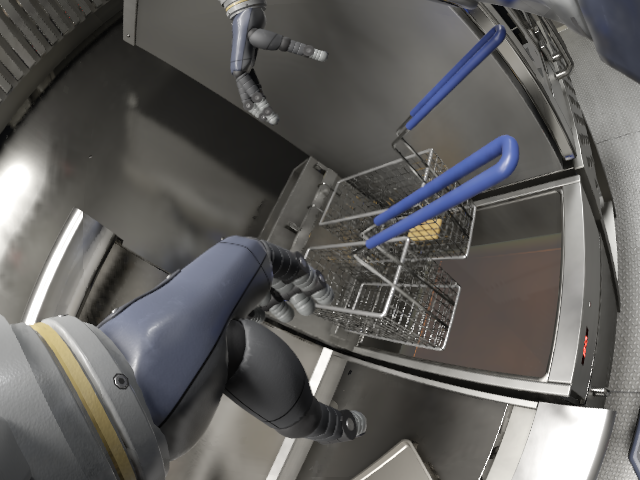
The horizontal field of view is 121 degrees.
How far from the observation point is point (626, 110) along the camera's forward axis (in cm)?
104.9

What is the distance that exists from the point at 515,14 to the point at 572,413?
830 millimetres

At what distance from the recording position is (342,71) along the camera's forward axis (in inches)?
21.46

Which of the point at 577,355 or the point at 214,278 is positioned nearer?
the point at 214,278

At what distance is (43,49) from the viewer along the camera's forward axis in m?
0.53

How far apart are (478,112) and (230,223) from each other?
771mm

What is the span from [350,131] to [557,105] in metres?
0.48

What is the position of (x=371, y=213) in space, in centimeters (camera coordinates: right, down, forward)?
(10.3, -5.3, 59.9)

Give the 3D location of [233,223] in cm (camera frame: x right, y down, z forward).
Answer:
(-28.0, -5.3, 94.9)

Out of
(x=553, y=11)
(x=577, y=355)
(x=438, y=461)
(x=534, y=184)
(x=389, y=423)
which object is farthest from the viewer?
(x=389, y=423)

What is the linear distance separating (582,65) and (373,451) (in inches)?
111.90

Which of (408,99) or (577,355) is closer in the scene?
(577,355)

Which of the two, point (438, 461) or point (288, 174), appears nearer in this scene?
point (438, 461)

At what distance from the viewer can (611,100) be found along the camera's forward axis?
45.90 inches

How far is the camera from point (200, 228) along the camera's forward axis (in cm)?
89.2

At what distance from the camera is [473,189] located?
192 mm

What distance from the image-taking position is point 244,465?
0.68 metres

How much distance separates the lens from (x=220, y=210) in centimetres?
93.2

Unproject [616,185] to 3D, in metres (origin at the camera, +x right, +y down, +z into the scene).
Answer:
(1.589, -0.292, 1.041)

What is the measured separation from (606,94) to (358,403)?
7.805 ft

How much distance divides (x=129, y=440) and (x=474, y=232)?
88.3 centimetres

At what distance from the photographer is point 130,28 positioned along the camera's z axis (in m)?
0.56

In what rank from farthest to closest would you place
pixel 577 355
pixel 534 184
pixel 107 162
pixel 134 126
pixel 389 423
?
pixel 134 126 > pixel 107 162 > pixel 389 423 > pixel 534 184 > pixel 577 355
